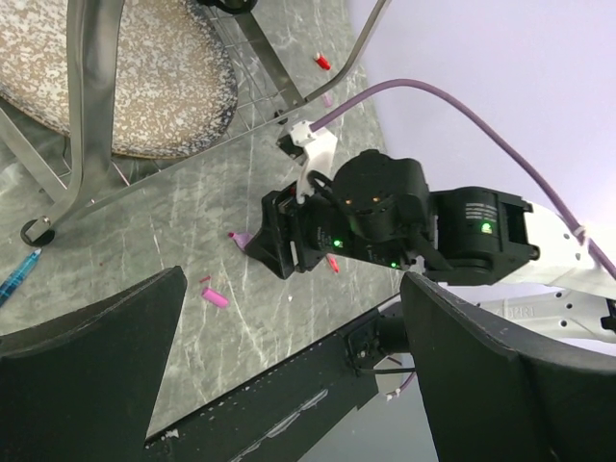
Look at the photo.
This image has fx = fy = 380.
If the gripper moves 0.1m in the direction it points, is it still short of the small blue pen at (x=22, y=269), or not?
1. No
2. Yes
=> 1
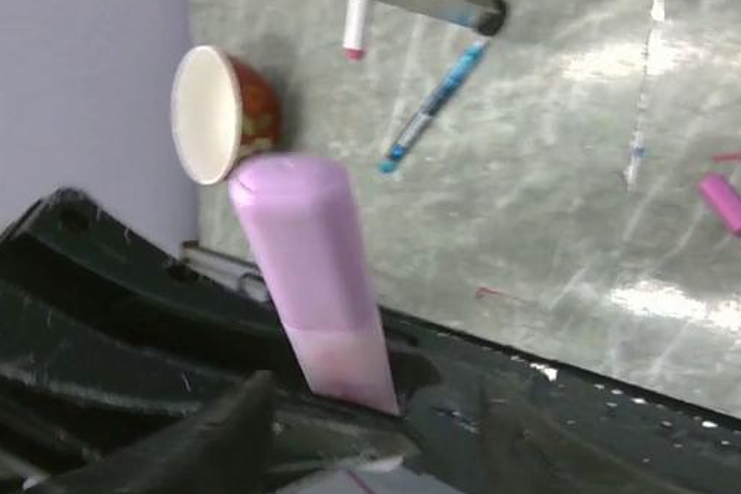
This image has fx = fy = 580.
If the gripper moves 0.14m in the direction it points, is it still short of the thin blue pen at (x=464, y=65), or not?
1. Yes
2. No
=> 1
